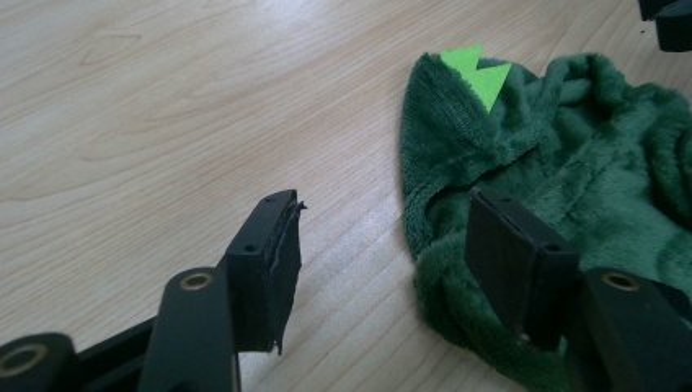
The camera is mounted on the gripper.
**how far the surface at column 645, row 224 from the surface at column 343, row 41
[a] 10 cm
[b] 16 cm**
b

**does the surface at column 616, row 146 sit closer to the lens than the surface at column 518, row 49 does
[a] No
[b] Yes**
b

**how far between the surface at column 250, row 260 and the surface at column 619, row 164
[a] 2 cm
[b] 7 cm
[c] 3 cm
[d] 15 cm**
d

